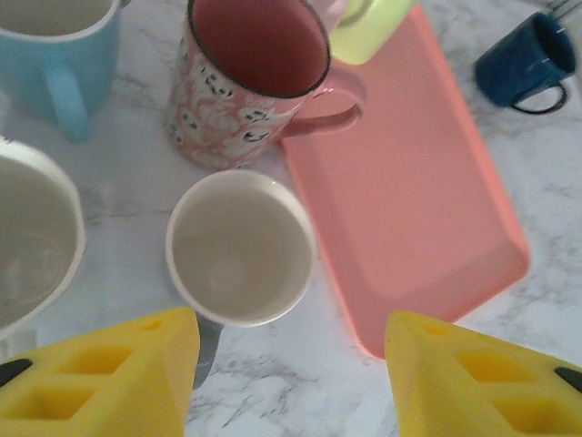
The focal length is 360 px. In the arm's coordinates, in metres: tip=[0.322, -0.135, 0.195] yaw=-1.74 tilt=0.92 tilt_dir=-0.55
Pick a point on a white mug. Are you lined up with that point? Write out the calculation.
White mug: at (241, 248)
Spot straight below the gripper: (217, 329)
Offset right in the image ~ 0.034 m
Offset up in the image ~ 0.061 m
Image right, in the arm's axes = (cos(yaw), sin(yaw)) = (cos(-1.74), sin(-1.74)) = (-0.168, -0.986)
Image up, in the arm's axes = (-sin(yaw), cos(yaw)) = (0.986, -0.168)
Move = offset right * image right + offset up * image up = 0.034 * (-0.168, -0.986) + 0.061 * (0.986, -0.168) = (0.054, -0.044) m
Goal = tip + move = (0.322, -0.135) + (0.054, -0.044) = (0.376, -0.179) m
Distance to move = sqrt(0.054**2 + (-0.044)**2) = 0.070 m
Lined up (within 0.02 m)? 0.070 >= 0.02, so no
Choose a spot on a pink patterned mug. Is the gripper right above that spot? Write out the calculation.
Pink patterned mug: at (245, 91)
Spot straight below the gripper: (217, 329)
Offset right in the image ~ 0.002 m
Offset up in the image ~ 0.122 m
Image right, in the arm's axes = (cos(yaw), sin(yaw)) = (cos(-1.74), sin(-1.74)) = (-0.168, -0.986)
Image up, in the arm's axes = (-sin(yaw), cos(yaw)) = (0.986, -0.168)
Move = offset right * image right + offset up * image up = 0.002 * (-0.168, -0.986) + 0.122 * (0.986, -0.168) = (0.120, -0.022) m
Goal = tip + move = (0.322, -0.135) + (0.120, -0.022) = (0.442, -0.157) m
Distance to move = sqrt(0.120**2 + (-0.022)**2) = 0.122 m
Lined up (within 0.02 m)? 0.122 >= 0.02, so no
